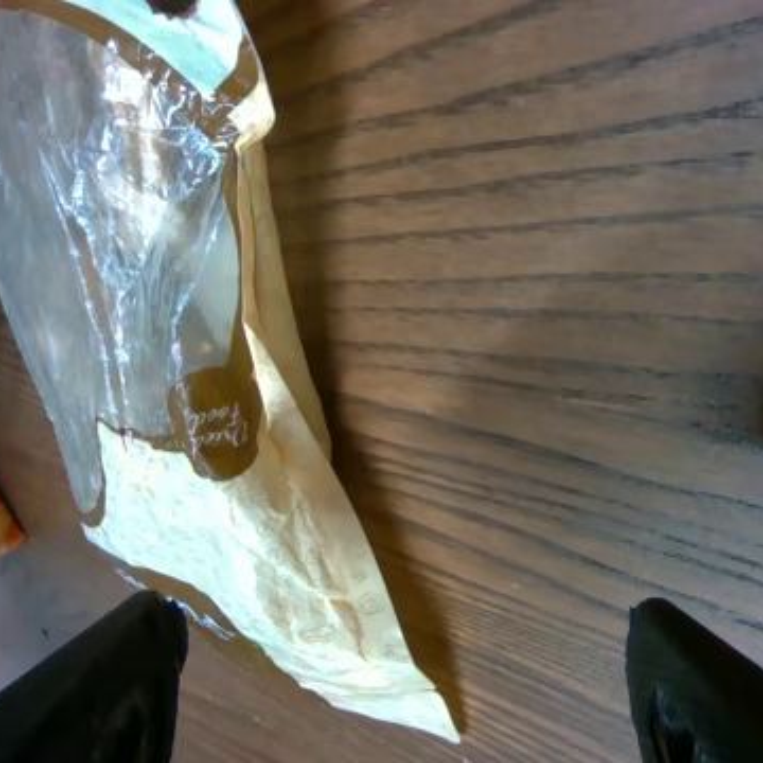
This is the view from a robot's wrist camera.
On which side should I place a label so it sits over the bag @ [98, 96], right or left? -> left
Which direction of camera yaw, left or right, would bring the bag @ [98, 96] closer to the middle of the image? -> left
